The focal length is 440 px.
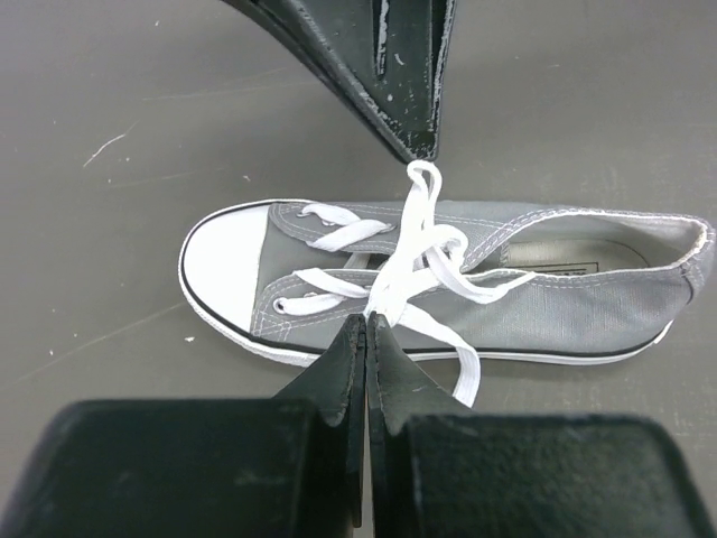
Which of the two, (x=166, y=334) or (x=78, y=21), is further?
(x=78, y=21)

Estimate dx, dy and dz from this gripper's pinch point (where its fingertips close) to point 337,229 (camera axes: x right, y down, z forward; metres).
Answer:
(-0.014, -0.039, 0.063)

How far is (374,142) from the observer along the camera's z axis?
0.285 meters

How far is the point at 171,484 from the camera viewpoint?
30 millimetres

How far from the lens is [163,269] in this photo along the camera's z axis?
0.972 feet

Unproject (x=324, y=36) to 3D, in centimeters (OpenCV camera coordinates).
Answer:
(-1.2, -7.1, 13.3)

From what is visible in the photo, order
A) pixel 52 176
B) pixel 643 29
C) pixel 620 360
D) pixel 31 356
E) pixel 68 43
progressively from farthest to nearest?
pixel 68 43 → pixel 52 176 → pixel 31 356 → pixel 643 29 → pixel 620 360

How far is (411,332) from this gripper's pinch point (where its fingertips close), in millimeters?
68

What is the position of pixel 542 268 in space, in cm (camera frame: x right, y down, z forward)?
(8.6, -0.1, 21.1)

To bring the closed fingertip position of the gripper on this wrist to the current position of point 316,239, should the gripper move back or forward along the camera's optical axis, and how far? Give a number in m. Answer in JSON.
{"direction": "forward", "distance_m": 0.066}

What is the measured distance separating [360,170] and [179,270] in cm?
12.5

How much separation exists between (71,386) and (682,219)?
351 millimetres

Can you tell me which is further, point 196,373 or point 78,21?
point 78,21

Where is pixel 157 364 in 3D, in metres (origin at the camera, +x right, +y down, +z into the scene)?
(-0.131, 0.060, 0.276)

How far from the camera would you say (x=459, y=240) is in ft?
0.565

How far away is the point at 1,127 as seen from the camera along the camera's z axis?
381 millimetres

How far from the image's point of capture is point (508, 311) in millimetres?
197

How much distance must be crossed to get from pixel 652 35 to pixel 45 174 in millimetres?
446

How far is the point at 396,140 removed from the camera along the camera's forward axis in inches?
5.98

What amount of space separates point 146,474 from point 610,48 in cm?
32.4

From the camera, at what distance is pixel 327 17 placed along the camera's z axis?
132mm

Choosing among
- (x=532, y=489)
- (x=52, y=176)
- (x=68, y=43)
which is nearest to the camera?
(x=532, y=489)

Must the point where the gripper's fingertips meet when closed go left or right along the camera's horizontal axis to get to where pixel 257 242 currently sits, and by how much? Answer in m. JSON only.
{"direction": "left", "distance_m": 0.057}

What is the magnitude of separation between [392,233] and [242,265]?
0.084 meters

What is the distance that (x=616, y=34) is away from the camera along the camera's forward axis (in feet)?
0.875

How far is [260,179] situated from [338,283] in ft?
0.412
